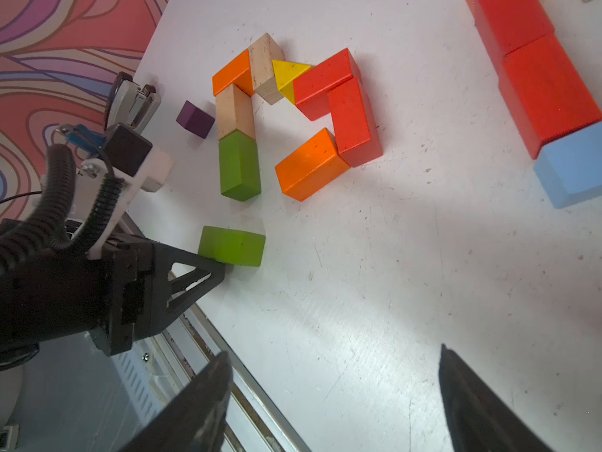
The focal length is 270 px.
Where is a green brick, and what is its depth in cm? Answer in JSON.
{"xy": [237, 148], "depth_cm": 28.1}
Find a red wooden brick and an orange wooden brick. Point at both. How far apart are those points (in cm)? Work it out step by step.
Red wooden brick: pixel (320, 80), depth ~ 24.5 cm
Orange wooden brick: pixel (314, 165), depth ~ 22.9 cm
Offset across the image ~ 7.5 cm
Depth offset = 24.5 - 22.9 = 1.6 cm
Distance = sqrt(offset across the image**2 + depth offset**2) = sqrt(7.5**2 + 1.6**2) = 7.7 cm
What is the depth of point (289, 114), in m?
0.30
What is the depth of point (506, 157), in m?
0.19
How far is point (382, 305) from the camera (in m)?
0.20
